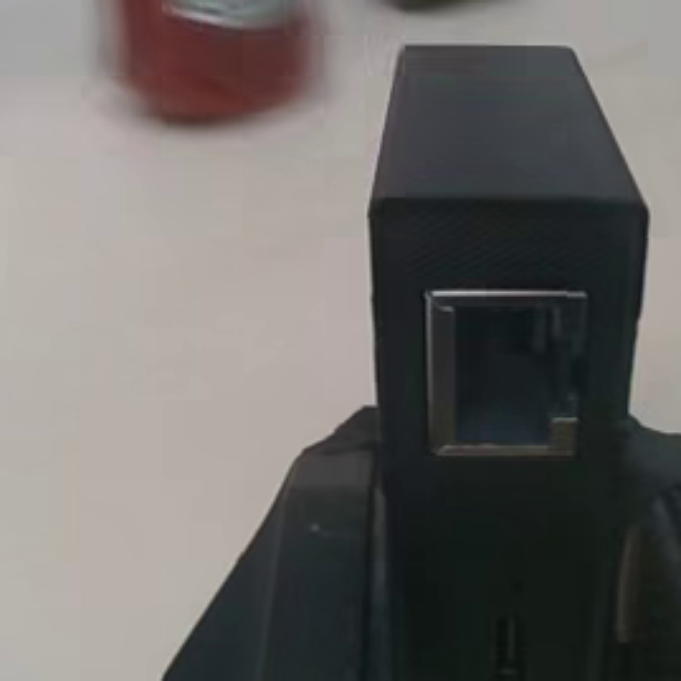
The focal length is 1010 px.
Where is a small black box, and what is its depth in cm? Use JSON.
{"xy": [505, 282], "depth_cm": 7.3}
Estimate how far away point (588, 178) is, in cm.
7.4
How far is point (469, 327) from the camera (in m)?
0.074
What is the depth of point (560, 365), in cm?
7.4
